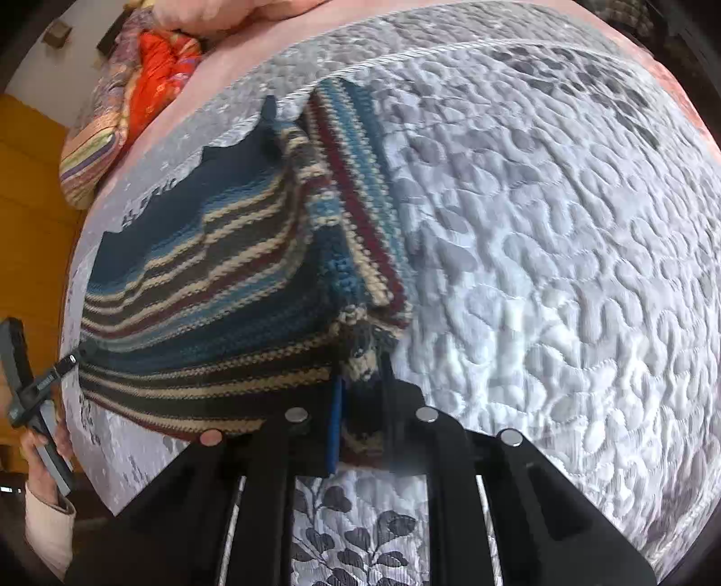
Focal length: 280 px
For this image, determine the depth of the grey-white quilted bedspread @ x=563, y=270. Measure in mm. Around 121 mm.
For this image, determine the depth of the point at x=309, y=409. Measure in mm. Around 78 mm.
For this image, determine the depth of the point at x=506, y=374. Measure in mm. Around 124 mm.
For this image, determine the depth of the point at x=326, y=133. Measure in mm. Around 140 mm.
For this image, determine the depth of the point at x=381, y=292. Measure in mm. Around 118 mm.
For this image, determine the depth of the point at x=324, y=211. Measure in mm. Around 112 mm.
